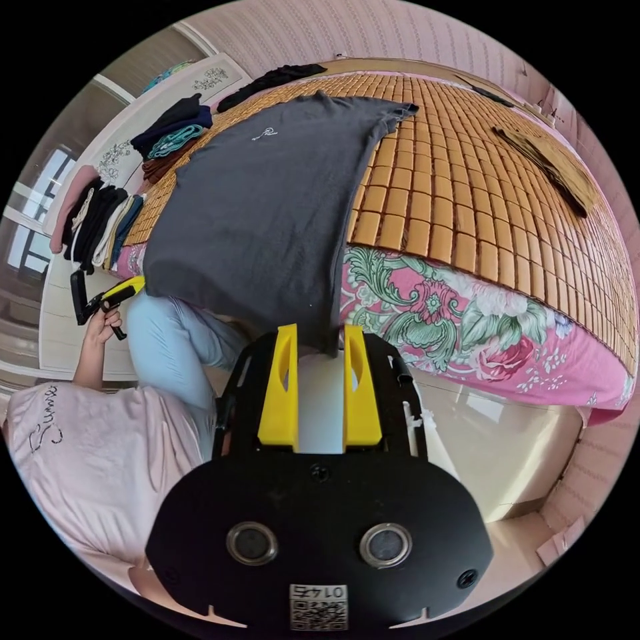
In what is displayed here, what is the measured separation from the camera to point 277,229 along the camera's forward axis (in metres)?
0.19

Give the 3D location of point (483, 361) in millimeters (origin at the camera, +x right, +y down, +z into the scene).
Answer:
(149, 33, 132)

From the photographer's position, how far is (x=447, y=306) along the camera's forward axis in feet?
0.45

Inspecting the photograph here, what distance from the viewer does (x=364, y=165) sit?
0.532ft

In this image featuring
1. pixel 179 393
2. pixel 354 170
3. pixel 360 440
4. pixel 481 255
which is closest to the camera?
pixel 360 440

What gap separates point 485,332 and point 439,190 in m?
0.15

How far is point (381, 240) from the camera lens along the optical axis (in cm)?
15.3

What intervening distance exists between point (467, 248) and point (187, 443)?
1.334 ft

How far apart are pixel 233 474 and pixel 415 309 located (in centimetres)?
15.9

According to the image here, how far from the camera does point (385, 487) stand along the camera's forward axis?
3.9cm

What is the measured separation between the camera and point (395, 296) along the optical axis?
151 mm

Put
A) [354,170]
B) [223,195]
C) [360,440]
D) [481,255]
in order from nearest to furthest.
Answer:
1. [360,440]
2. [481,255]
3. [354,170]
4. [223,195]

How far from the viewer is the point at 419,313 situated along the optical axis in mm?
145

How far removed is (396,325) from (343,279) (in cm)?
6.2

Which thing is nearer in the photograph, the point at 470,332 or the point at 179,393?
the point at 470,332

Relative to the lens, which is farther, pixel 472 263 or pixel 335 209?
pixel 335 209

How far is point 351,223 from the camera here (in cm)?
16.3

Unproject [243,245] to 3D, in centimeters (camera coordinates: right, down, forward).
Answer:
(-9.4, -9.6, 20.2)

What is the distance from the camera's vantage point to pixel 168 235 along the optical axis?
0.834 ft

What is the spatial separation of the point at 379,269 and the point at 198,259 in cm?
23.8

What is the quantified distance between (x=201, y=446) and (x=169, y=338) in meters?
0.28

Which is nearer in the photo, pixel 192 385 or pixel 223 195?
pixel 223 195

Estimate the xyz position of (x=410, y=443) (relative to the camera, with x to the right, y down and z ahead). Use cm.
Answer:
(3.2, 4.2, 5.4)
